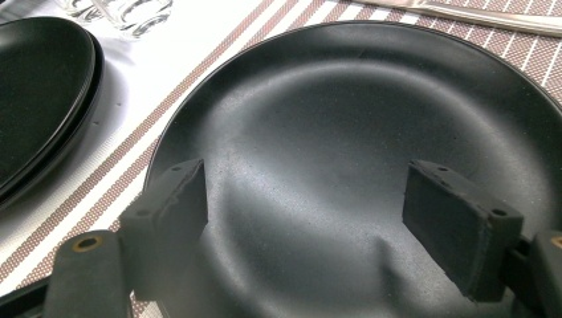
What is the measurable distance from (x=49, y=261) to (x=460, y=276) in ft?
0.711

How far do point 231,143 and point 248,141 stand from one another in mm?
11

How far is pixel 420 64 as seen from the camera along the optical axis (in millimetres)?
176

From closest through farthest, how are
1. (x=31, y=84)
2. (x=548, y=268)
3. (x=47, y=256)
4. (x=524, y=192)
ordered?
(x=548, y=268) → (x=524, y=192) → (x=47, y=256) → (x=31, y=84)

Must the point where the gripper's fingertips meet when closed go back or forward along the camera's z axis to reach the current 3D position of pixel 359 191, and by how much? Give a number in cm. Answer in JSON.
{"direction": "forward", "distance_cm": 4.1}

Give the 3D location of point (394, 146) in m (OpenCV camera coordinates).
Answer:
(0.064, -0.006, 0.161)

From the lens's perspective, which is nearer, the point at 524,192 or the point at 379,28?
the point at 524,192

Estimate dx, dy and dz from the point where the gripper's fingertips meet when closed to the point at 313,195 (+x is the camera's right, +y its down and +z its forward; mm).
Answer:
(9, 14, 46)

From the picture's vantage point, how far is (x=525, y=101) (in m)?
0.144

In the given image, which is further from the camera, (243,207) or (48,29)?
(48,29)

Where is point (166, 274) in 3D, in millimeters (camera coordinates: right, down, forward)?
(-27, 28, 69)

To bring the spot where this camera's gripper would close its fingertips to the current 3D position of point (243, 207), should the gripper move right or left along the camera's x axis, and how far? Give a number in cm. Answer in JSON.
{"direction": "left", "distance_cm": 3.0}

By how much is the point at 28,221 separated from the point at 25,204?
1.6cm

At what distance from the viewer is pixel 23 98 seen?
9.15 inches

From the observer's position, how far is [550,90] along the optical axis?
0.170 m

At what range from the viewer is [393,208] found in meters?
0.146

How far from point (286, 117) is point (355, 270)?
9.9 cm

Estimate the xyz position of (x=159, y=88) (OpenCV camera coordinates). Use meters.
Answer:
(-0.099, -0.057, 0.235)

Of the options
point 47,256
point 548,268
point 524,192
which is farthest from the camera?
point 47,256

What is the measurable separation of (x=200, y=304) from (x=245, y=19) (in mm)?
231

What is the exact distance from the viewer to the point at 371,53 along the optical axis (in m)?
0.188

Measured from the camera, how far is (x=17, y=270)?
177mm

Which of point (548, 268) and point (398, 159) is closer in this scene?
point (548, 268)

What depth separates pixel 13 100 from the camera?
0.766 ft

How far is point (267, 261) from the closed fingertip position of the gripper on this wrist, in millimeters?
57

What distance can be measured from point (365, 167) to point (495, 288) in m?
0.095

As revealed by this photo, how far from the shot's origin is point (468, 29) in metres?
0.204
